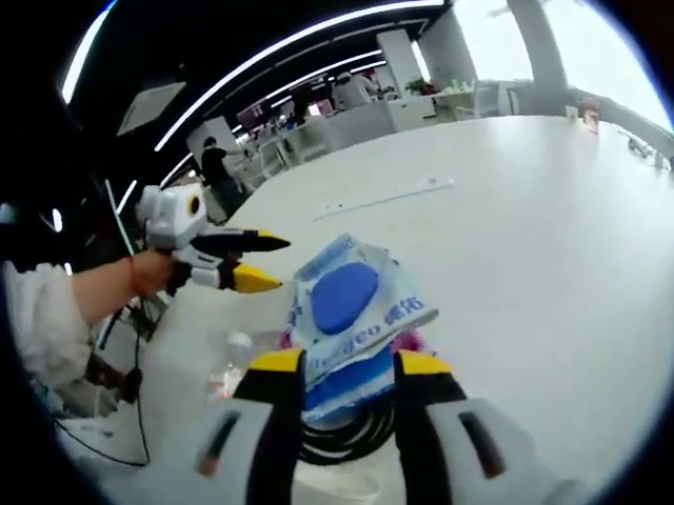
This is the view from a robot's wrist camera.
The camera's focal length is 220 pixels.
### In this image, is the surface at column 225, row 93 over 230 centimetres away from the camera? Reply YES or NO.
YES

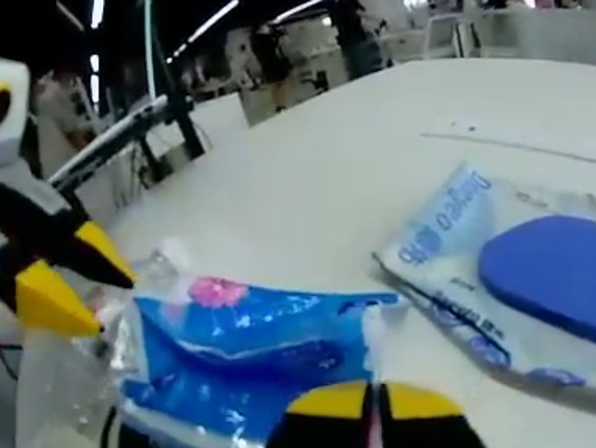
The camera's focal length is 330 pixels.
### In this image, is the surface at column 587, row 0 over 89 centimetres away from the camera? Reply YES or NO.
YES

